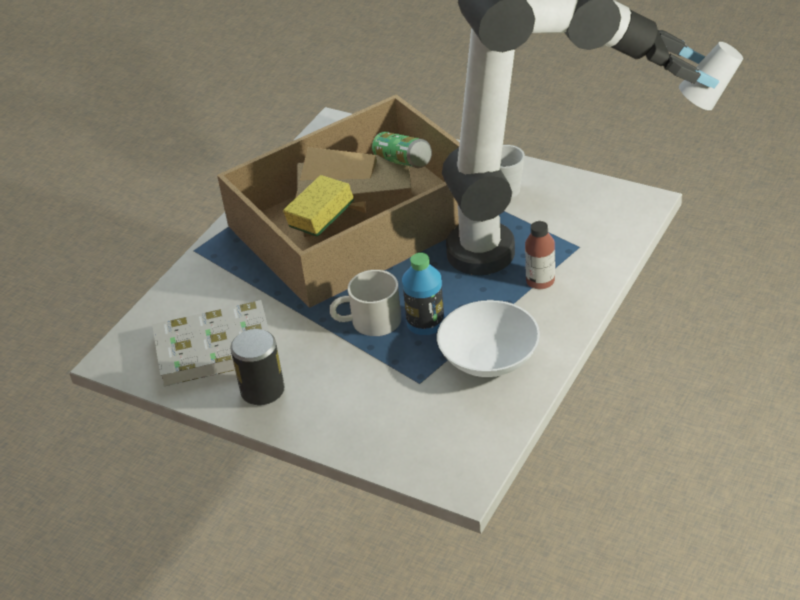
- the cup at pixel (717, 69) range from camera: 2.37m.
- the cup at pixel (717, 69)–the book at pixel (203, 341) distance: 0.99m.
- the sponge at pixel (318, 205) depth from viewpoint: 2.44m.
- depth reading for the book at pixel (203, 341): 2.36m.
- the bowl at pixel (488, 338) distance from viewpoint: 2.33m.
